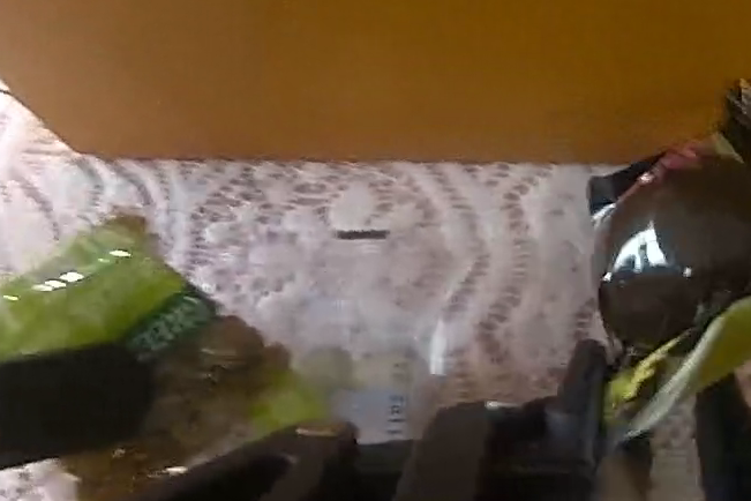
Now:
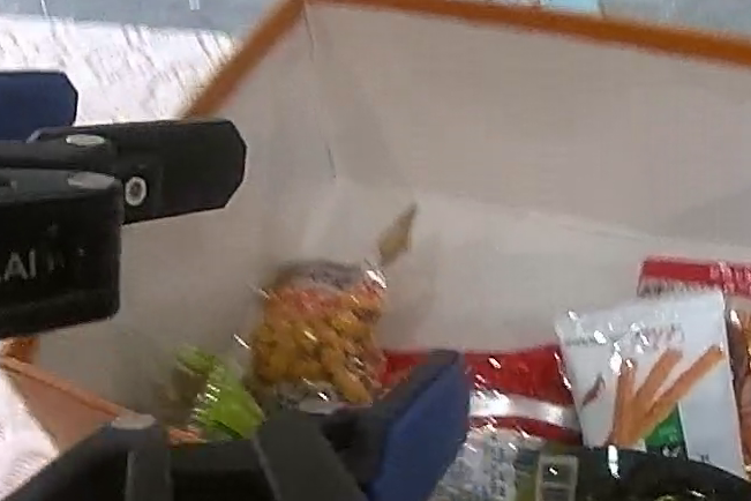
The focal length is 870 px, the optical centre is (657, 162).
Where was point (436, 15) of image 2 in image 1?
out of view
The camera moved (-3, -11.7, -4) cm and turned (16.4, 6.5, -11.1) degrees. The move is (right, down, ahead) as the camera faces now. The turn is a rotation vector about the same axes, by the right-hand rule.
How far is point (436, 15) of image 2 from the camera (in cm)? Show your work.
In image 1: out of view, so can't triangulate
Depth ≈ 34.0 cm
